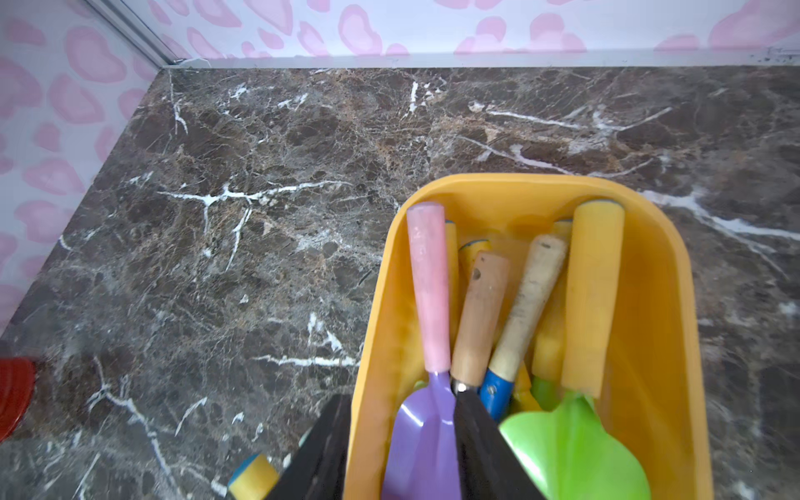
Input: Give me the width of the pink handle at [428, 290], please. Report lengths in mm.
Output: ~22 mm
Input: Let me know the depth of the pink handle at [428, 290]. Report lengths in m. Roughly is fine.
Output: ~0.18 m
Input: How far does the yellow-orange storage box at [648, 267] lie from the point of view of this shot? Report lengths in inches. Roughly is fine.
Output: ~6 in
